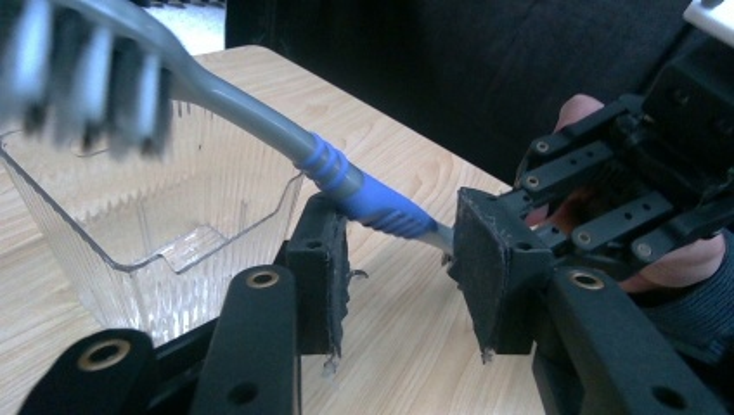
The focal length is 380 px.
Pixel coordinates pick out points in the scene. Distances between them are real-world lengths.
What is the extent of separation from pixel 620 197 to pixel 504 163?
3.770ft

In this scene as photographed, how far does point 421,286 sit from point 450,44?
1.090 m

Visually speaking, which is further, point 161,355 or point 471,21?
point 471,21

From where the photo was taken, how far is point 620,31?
3.079 ft

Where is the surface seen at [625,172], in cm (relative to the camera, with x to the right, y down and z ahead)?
(11.5, -1.6, 16.6)

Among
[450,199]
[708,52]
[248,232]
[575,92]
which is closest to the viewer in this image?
[708,52]

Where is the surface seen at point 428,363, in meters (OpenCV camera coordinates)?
(0.044, 0.111, 0.267)

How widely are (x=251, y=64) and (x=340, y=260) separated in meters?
0.526

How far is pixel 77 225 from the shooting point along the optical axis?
149 mm

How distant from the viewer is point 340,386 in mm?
239

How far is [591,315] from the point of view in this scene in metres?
0.060

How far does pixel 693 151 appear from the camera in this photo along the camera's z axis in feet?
0.494

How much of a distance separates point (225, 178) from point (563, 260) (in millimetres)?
213

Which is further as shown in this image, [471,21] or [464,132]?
[464,132]

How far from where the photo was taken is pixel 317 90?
1.757 feet

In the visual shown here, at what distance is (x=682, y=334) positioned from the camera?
227 mm

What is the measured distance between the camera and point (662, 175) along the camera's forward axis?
0.155 m

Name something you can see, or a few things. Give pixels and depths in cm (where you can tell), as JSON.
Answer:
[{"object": "toothbrush", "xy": [347, 178]}, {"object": "bin", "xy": [130, 215], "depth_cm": 23.7}]
